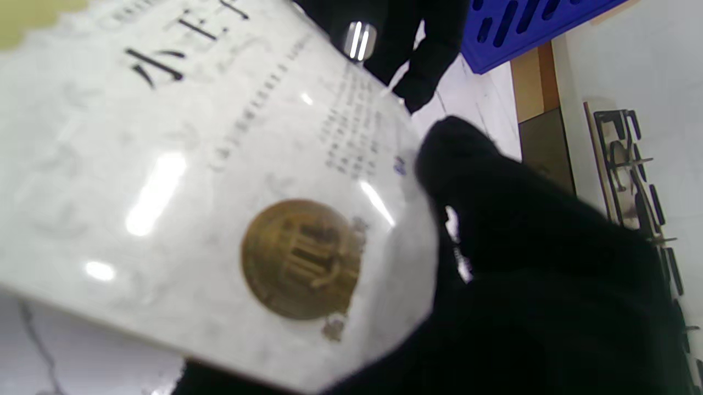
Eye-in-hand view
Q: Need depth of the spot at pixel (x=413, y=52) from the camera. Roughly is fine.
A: The spot at pixel (x=413, y=52) sits about 17 cm away.
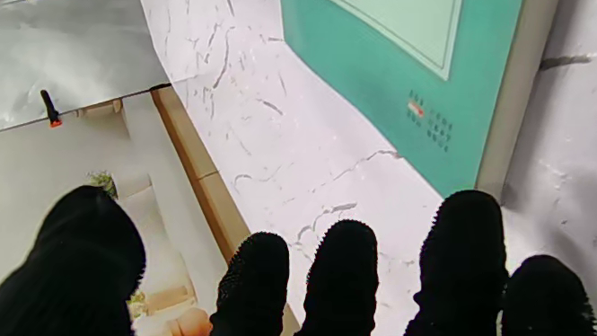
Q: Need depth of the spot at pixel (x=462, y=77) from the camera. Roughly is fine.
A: The spot at pixel (x=462, y=77) sits about 13 cm away.
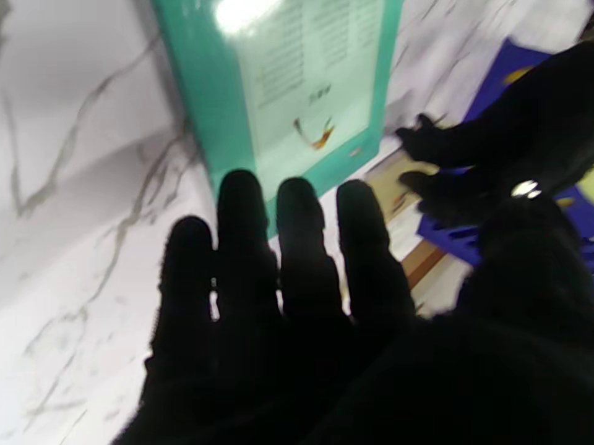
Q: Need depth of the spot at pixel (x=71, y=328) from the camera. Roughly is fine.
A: The spot at pixel (x=71, y=328) sits about 15 cm away.
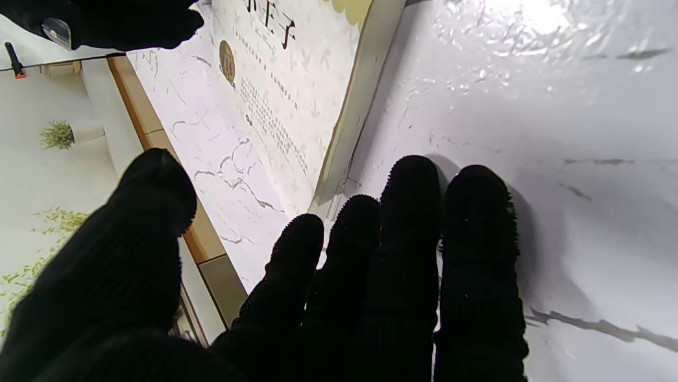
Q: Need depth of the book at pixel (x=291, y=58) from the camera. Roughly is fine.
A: The book at pixel (x=291, y=58) sits about 15 cm away.
